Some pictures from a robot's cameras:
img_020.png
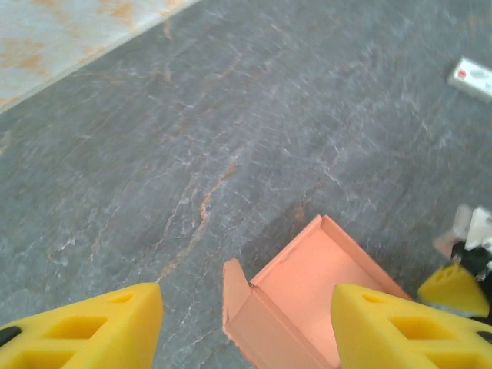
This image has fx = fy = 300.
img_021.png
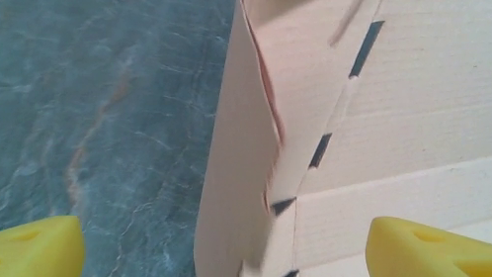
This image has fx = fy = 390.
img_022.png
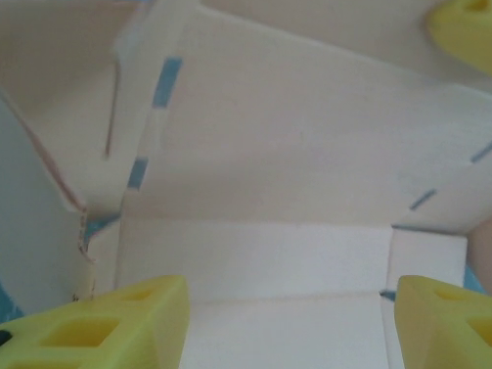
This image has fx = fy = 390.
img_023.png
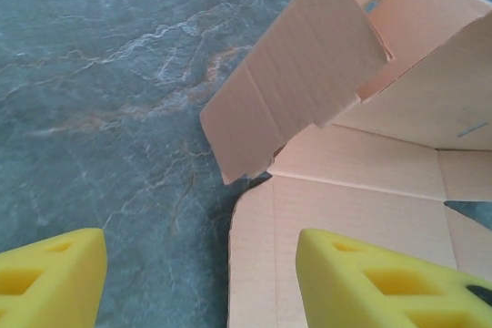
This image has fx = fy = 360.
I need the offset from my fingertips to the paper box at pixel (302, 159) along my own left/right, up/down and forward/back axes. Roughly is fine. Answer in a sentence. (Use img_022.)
Expressed in the hand's own frame, the displacement to the paper box at pixel (302, 159) is 0.00 m to the right, 0.00 m up and 0.06 m forward.

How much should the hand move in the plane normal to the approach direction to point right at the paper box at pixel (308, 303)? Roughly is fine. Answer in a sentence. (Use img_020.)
For a straight-on approach to the paper box at pixel (308, 303), shift the end effector 0.07 m to the right and 0.19 m down.

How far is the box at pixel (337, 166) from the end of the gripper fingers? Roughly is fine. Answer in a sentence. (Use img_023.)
The box at pixel (337, 166) is located 0.14 m from the end effector's fingertips.

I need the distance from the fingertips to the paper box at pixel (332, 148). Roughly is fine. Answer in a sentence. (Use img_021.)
The paper box at pixel (332, 148) sits 0.06 m from the gripper's fingertips.

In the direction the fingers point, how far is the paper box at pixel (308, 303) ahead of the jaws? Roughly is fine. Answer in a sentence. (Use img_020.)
The forward offset of the paper box at pixel (308, 303) from the gripper's fingertips along the gripper's axis is 0.17 m.

